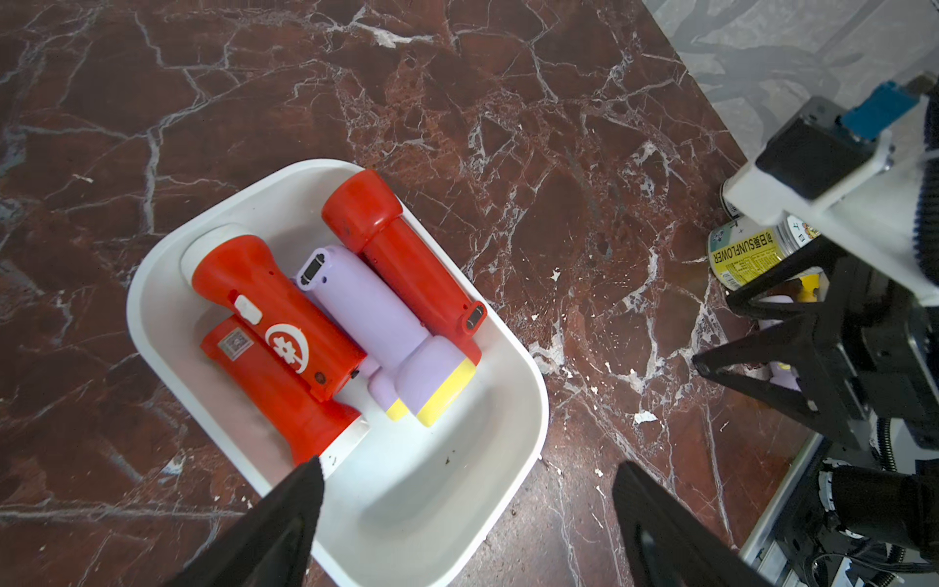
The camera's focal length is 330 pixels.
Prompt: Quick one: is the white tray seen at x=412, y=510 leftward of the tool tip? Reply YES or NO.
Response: YES.

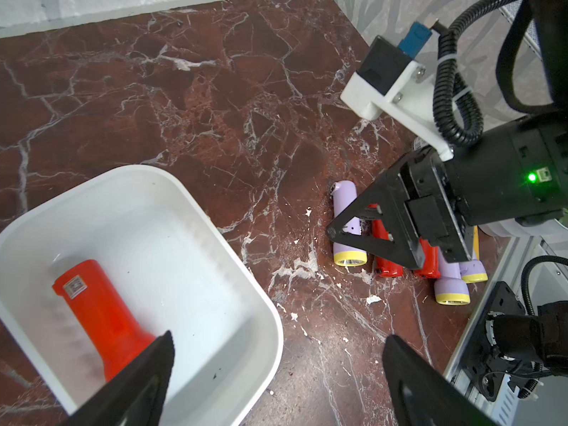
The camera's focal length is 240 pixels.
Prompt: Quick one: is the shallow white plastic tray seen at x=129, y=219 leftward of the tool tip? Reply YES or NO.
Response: YES.

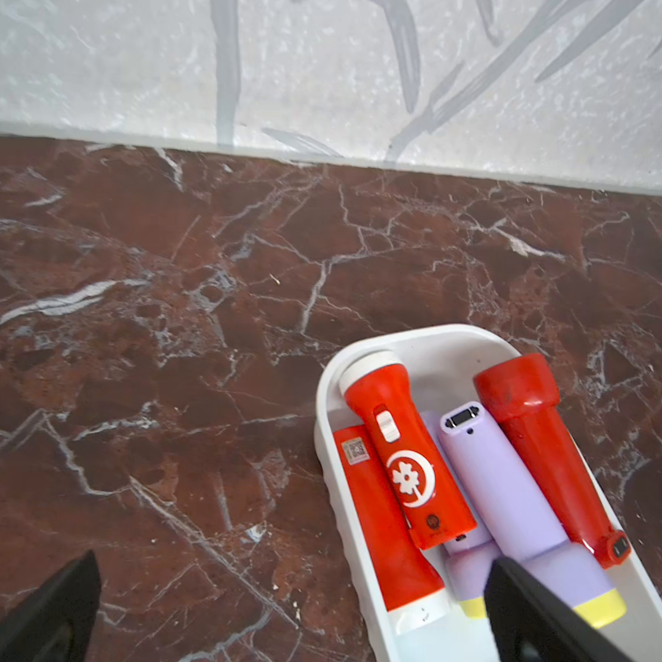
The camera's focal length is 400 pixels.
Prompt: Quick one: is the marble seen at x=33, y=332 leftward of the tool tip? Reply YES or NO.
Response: YES.

